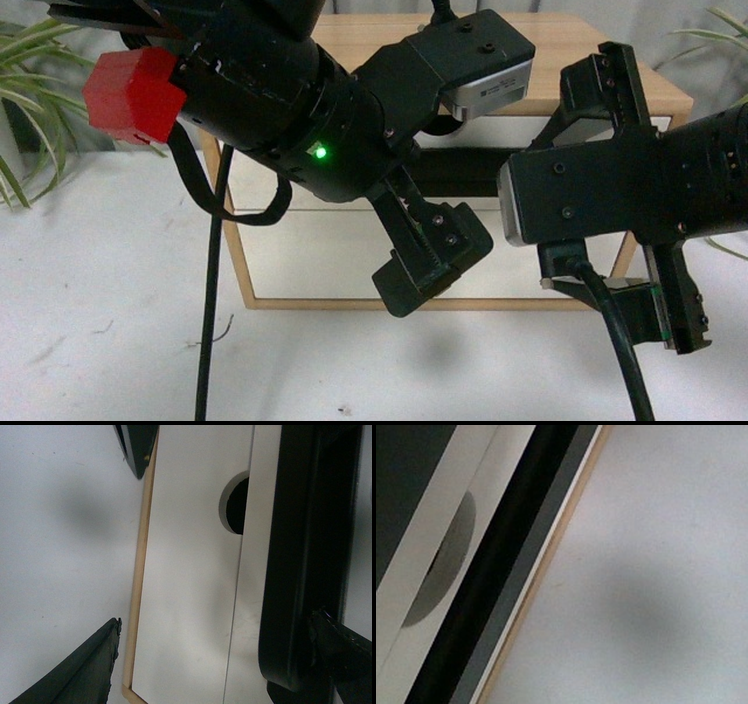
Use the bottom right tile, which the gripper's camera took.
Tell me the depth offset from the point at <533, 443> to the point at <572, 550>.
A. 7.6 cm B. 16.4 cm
B.
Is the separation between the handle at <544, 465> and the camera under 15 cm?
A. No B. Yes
B.
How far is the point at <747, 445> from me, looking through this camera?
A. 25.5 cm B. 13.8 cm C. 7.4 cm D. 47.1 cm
A.
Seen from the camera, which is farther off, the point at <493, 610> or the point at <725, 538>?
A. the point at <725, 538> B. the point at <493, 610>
A.
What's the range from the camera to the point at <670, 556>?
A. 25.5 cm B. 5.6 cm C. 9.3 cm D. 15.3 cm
A.
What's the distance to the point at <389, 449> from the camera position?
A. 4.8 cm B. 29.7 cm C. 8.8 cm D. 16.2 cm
C.
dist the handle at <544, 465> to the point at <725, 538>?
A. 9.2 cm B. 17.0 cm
B.
